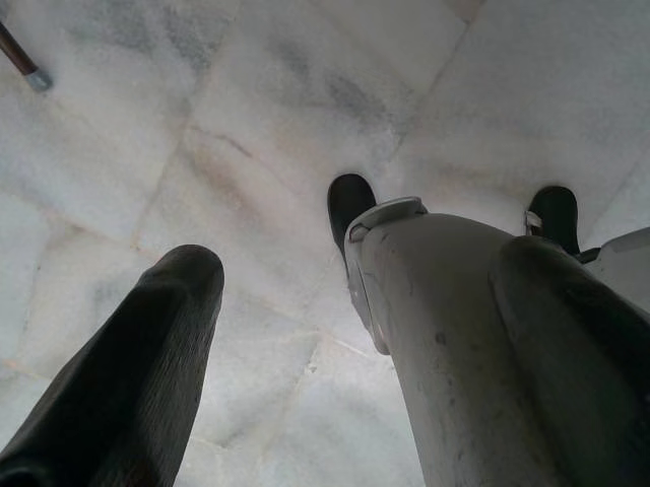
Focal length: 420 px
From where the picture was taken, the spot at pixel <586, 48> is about 0.516m away.
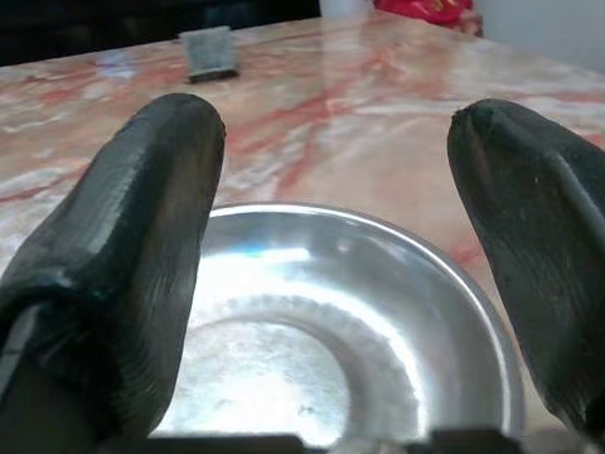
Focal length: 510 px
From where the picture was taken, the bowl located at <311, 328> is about 0.211m away.
